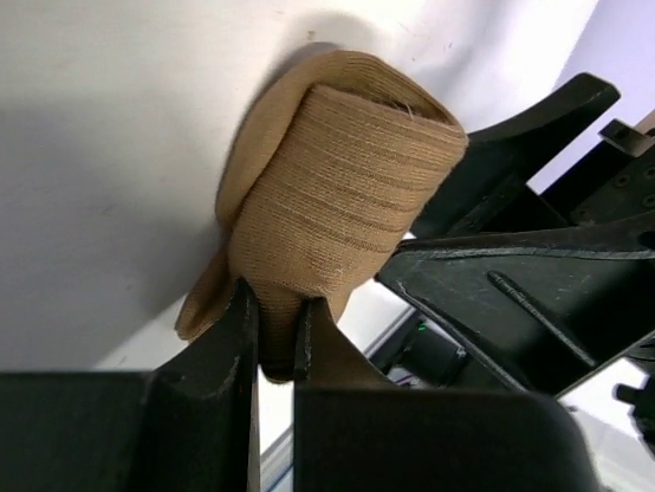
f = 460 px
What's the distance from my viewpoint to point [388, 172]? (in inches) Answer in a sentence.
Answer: Point [388, 172] is at a depth of 4.8 inches.
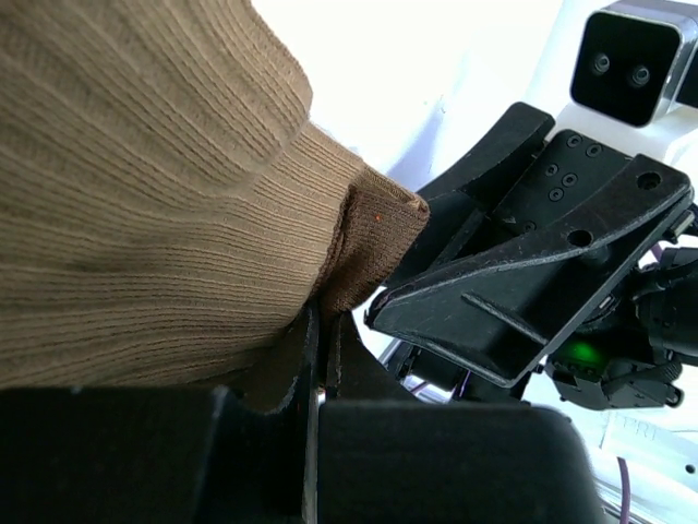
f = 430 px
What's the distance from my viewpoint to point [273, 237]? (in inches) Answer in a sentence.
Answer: Point [273, 237] is at a depth of 4.5 inches.
